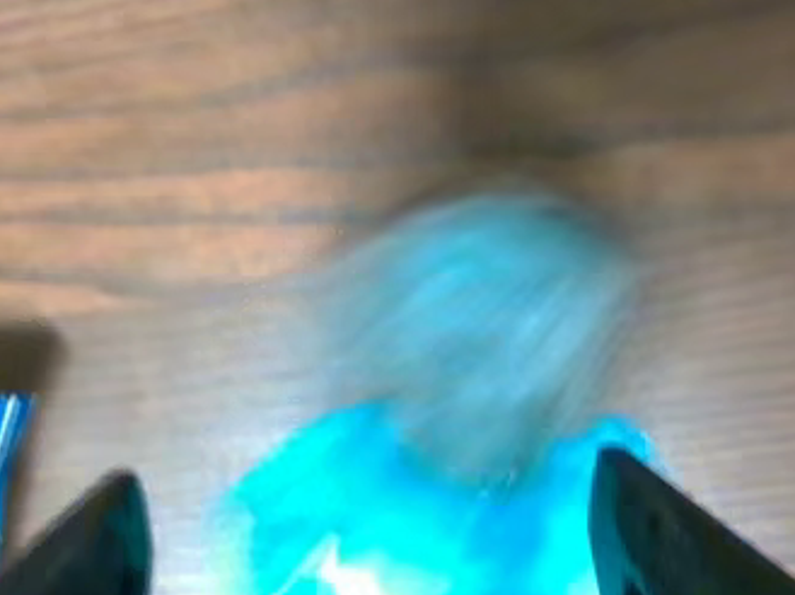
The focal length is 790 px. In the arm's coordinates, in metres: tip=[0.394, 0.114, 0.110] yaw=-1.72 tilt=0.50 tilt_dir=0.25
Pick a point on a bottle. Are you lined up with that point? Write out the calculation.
Bottle: at (453, 424)
Spot straight below the gripper: (440, 387)
Gap right in the picture ≈ 0.003 m
Gap up in the picture ≈ -0.010 m
Picture right, in the arm's axes = (cos(yaw), sin(yaw)) = (cos(-1.72), sin(-1.72)) = (-0.149, -0.989)
Picture up, in the arm's axes = (-sin(yaw), cos(yaw)) = (0.989, -0.149)
Move = gap right · picture right + gap up · picture up = 0.003 · (-0.149, -0.989) + (-0.010) · (0.989, -0.149) = (-0.010, -0.001) m
New position = tip + move = (0.394, 0.114) + (-0.010, -0.001) = (0.384, 0.113) m
Distance to move = √((-0.010)² + (-0.001)²) = 0.010 m
Lined up (within 0.02 m)? 0.010 < 0.02, so yes
